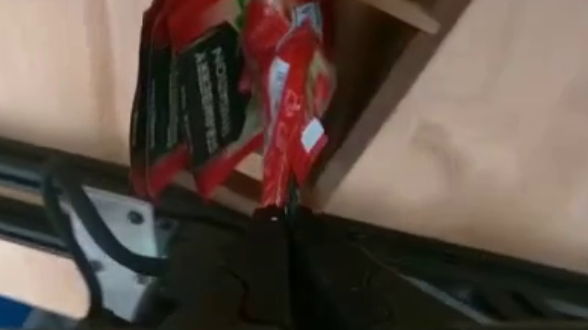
Distance of pixel (382, 227) from the lens?
(A) 17.3 centimeters
(B) 26.3 centimeters
(C) 11.4 centimeters
=> (B)
Tell me: pixel (338, 329) or the red sachet at (291, 100), which is nearer the camera?
(A) the red sachet at (291, 100)
(B) pixel (338, 329)
=> (B)
What distance separates pixel (382, 227) from pixel (25, 274)?
(A) 48.2 centimeters
(B) 27.4 centimeters
=> (B)
Based on this photo, what's the distance between the red sachet at (291, 100) and pixel (231, 93)?
(A) 3.0 centimeters
(B) 1.8 centimeters
=> (B)
What is the true 3D distance from pixel (500, 121) to pixel (338, 329)?
(A) 9.1 centimeters
(B) 30.4 centimeters
(C) 16.7 centimeters
=> (C)
From the camera, how far is pixel (231, 93)?
(A) 19.2 centimeters
(B) 12.6 centimeters
(C) 29.2 centimeters
=> (B)
